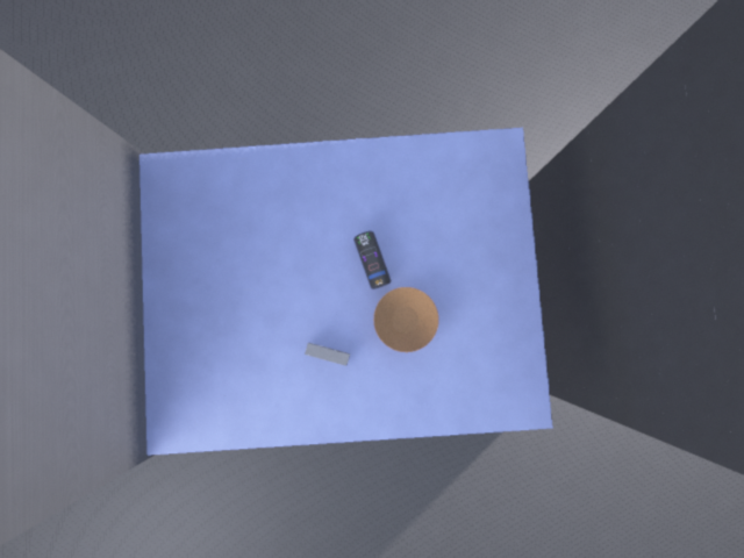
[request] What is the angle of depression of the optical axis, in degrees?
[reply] 85°
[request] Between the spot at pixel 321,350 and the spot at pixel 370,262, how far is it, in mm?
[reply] 237 millimetres
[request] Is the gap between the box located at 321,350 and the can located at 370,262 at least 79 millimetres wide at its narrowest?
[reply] yep
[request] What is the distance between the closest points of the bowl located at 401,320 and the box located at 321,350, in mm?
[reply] 80 millimetres
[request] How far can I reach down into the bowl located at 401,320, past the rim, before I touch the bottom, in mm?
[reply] 43 millimetres
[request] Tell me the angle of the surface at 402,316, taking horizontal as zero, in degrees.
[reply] 0°
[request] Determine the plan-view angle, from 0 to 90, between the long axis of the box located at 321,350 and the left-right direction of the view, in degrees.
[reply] 15°
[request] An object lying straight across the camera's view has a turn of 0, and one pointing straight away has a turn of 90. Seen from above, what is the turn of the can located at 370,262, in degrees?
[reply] 71°
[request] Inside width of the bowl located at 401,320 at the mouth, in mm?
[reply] 150 millimetres
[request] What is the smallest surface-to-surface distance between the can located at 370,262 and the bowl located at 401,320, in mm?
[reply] 18 millimetres
